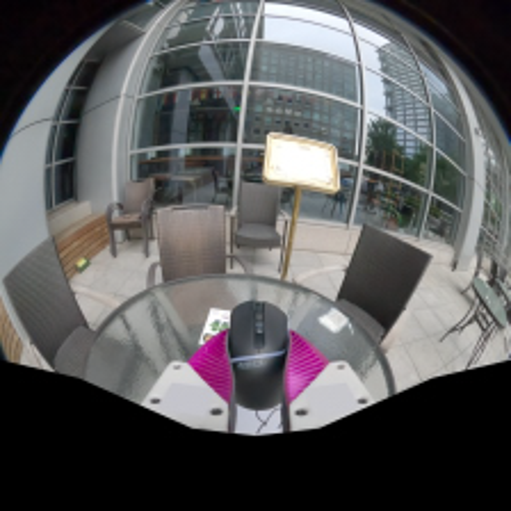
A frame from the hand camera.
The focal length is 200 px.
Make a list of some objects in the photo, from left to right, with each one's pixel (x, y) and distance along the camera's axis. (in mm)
- brown wicker chair: [135, 206], 2510 mm
- dark metal table: [160, 325], 536 mm
- brown wicker chair: [192, 238], 1343 mm
- brown wicker chair: [258, 204], 2475 mm
- gold sign stand: [290, 160], 988 mm
- green palm tree: [382, 138], 2226 mm
- brown wicker chair: [384, 272], 1021 mm

